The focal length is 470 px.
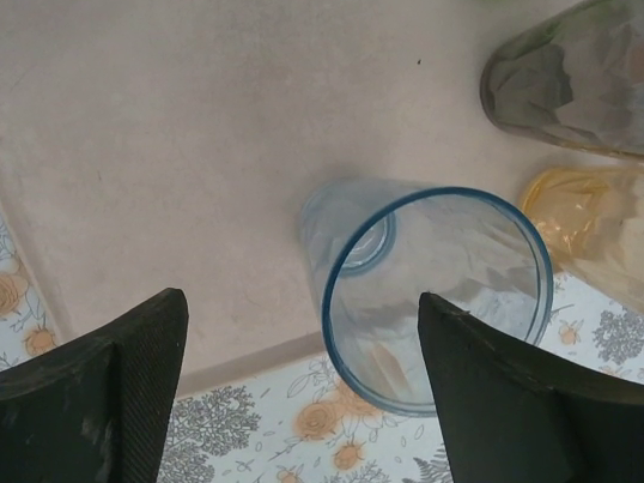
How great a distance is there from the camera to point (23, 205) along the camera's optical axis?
255 mm

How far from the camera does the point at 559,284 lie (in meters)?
0.339

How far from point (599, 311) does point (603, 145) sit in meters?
0.189

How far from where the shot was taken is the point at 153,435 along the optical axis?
116 mm

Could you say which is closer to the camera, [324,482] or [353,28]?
[353,28]

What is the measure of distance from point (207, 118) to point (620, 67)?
19.5 centimetres

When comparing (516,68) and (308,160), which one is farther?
(308,160)

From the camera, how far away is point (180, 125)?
26.2 centimetres

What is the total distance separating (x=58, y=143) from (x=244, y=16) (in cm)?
12.5

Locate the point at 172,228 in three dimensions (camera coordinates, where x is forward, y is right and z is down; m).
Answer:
(0.274, -0.089, -0.008)

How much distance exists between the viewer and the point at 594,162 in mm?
317

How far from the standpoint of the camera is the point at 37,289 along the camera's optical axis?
260 mm

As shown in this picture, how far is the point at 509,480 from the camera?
0.277ft

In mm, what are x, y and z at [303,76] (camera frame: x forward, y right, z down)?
(269, -11, -95)

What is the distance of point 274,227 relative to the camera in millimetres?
286

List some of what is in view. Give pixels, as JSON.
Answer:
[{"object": "blue glass", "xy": [445, 247]}]

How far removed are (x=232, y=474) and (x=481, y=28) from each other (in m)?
0.333

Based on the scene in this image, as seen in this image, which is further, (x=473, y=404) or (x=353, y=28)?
(x=353, y=28)
